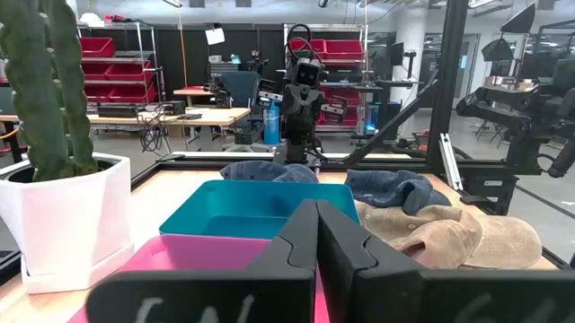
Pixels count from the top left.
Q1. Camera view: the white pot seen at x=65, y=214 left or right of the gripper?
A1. To bring the tool in line with the white pot seen at x=65, y=214, nudge it left.

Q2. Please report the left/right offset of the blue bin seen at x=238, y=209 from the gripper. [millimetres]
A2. The arm's lateral step to align the jaws with the blue bin seen at x=238, y=209 is 103 millimetres to the left.

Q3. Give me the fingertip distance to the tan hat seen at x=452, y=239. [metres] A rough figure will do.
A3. Measured from the fingertips, the tan hat seen at x=452, y=239 is 0.29 metres away.

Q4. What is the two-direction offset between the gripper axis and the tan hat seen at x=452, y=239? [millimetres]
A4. The sideways and vertical offset from the gripper's axis to the tan hat seen at x=452, y=239 is 175 millimetres to the right and 139 millimetres down.

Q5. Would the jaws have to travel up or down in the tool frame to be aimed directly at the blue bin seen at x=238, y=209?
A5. For pointing at the blue bin seen at x=238, y=209, the required vertical shift in gripper coordinates is down.

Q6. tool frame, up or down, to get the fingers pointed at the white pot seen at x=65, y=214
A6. For pointing at the white pot seen at x=65, y=214, the required vertical shift in the end effector's frame is down.

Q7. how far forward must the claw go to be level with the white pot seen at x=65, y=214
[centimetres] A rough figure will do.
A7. In the pointing direction, the distance still to close between the jaws and the white pot seen at x=65, y=214 is 19 centimetres.

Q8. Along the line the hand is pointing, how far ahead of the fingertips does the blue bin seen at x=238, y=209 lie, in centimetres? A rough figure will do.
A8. Projected onto the approach axis, the distance from the fingertips to the blue bin seen at x=238, y=209 comes to 36 centimetres.

